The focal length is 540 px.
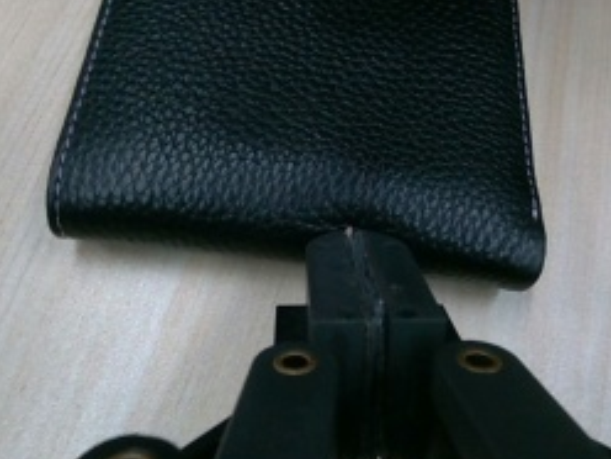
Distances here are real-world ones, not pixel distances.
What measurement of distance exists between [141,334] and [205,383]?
0.056 feet

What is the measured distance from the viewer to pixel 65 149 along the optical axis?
0.110 metres

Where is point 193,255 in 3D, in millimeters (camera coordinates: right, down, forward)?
(-25, 6, 119)

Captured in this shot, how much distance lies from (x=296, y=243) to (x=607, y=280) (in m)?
0.074

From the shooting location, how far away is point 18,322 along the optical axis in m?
0.111

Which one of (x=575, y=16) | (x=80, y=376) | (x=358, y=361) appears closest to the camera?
(x=358, y=361)

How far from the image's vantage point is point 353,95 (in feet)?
0.391

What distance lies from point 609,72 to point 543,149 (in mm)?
34

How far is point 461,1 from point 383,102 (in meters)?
0.038

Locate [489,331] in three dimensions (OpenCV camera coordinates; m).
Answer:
(0.041, 0.023, 0.117)

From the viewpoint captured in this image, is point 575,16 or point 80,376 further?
point 575,16

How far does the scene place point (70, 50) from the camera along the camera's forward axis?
13.6cm

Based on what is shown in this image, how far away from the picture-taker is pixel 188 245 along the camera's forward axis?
11.2 cm

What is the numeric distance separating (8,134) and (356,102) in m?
0.082

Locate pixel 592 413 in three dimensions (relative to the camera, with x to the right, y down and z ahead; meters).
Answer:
(0.061, 0.039, 0.113)

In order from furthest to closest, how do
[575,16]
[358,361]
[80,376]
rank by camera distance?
[575,16] > [80,376] > [358,361]

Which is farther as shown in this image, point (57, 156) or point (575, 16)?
point (575, 16)

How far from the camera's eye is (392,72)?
122 mm

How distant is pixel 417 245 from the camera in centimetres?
11.1

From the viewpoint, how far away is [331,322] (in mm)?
70

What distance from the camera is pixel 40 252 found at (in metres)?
0.117

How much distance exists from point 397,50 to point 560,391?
0.084 m
